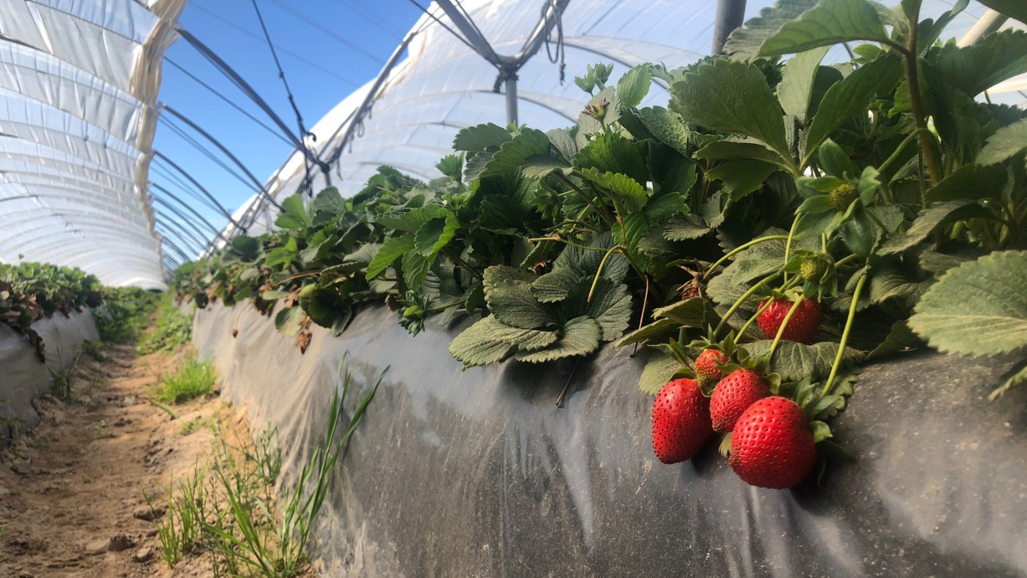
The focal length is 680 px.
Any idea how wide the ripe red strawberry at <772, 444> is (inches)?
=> Approximately 1.5 in
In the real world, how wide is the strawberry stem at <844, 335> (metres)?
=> Approximately 0.003 m
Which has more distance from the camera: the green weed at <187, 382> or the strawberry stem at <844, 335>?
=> The green weed
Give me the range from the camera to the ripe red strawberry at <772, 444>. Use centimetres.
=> Approximately 29.5 cm
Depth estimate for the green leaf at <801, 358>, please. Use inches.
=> Approximately 13.3 in
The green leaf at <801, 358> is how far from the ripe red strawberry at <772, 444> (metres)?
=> Approximately 0.061 m
